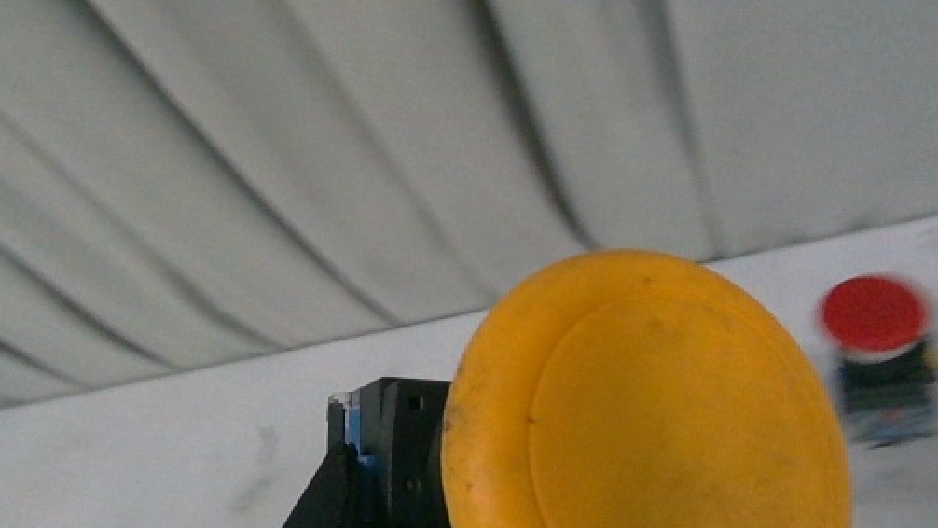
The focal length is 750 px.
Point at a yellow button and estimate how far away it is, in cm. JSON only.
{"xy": [648, 489], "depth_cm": 6.3}
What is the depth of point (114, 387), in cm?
74.8
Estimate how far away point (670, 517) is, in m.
0.06
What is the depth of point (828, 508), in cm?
6.5
